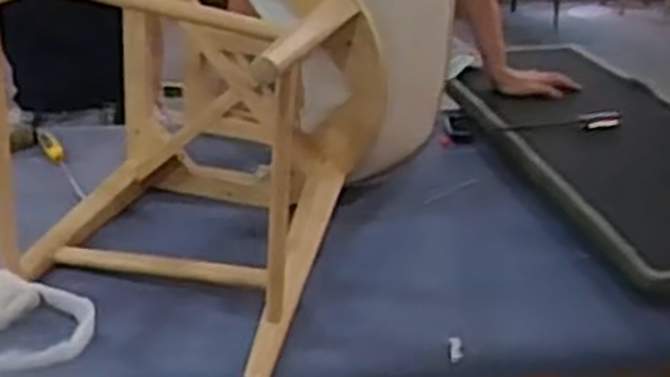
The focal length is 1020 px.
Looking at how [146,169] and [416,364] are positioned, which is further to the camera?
[146,169]

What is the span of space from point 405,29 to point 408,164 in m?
0.252

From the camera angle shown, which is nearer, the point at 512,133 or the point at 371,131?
the point at 371,131

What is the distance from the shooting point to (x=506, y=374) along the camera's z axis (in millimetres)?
1414

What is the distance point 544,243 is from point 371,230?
0.936ft

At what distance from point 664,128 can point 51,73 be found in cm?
131.0

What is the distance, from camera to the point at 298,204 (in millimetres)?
1659

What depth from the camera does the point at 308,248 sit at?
1.538 meters

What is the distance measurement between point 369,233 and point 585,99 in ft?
2.264

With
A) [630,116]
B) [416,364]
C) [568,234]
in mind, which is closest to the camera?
[416,364]

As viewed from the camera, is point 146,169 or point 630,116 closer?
point 146,169

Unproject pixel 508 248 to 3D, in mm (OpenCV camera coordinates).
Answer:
(260, 90, 1546)

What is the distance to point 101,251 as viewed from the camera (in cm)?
154.2

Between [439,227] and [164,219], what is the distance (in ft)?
1.460

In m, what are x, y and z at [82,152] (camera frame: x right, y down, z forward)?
(-0.522, -0.074, 2.107)

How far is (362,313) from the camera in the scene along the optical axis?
1.453m

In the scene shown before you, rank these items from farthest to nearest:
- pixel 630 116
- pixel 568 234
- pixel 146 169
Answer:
pixel 630 116 > pixel 146 169 > pixel 568 234

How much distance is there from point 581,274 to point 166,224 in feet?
2.127

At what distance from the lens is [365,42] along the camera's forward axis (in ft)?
5.209

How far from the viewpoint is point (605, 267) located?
152.3cm

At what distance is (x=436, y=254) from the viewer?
1582mm

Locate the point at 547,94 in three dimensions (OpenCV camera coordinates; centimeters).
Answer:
(44.1, -19.4, 216.4)

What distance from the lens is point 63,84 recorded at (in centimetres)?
230.6
